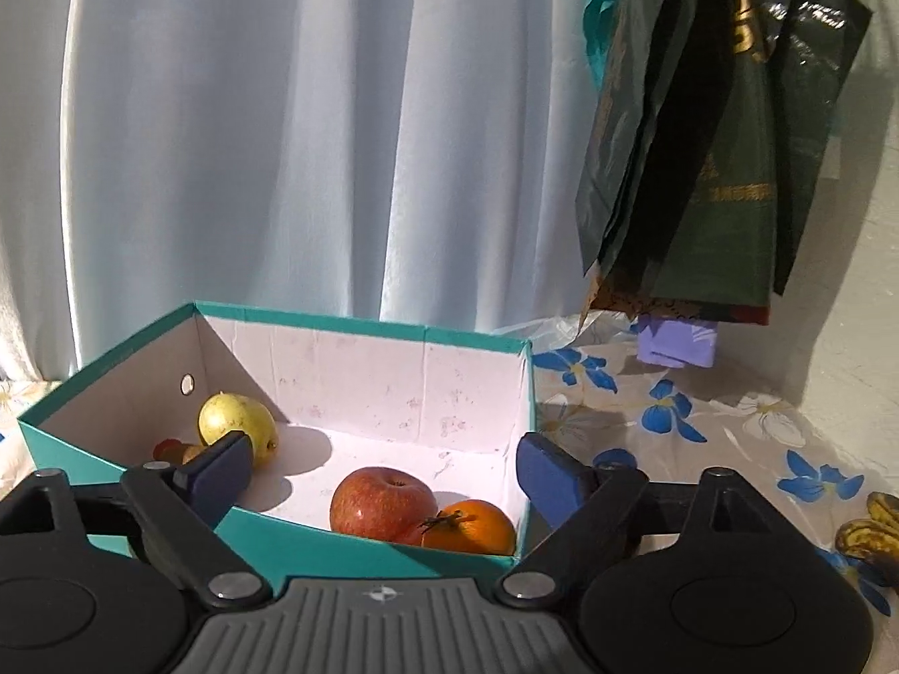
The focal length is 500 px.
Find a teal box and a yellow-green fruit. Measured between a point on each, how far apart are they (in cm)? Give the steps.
Teal box: at (441, 406), depth: about 38.9 cm
Yellow-green fruit: at (229, 412), depth: about 35.0 cm
Gap in the image plane: about 15.9 cm
Depth gap = 38.9 - 35.0 = 3.9 cm
Distance = sqrt(gap in the image plane^2 + depth gap^2) = sqrt(15.9^2 + 3.9^2) = 16.4 cm
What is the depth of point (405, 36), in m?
0.445
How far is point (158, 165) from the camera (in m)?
0.430
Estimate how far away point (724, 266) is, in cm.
30.2
